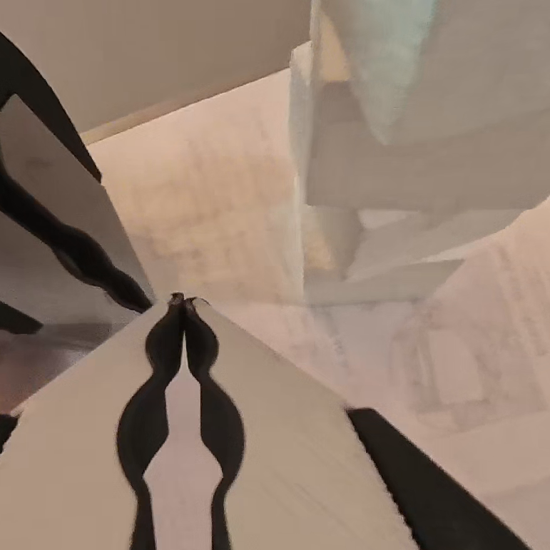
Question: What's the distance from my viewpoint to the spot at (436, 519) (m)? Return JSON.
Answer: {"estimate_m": 0.078}

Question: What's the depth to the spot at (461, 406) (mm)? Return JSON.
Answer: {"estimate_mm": 221}

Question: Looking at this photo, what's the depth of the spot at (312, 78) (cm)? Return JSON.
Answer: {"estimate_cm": 9.8}

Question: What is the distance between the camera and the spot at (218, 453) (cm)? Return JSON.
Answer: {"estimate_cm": 10.5}

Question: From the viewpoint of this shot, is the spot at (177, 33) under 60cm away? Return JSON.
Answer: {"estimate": true}

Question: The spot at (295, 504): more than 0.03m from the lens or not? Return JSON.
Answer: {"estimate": true}

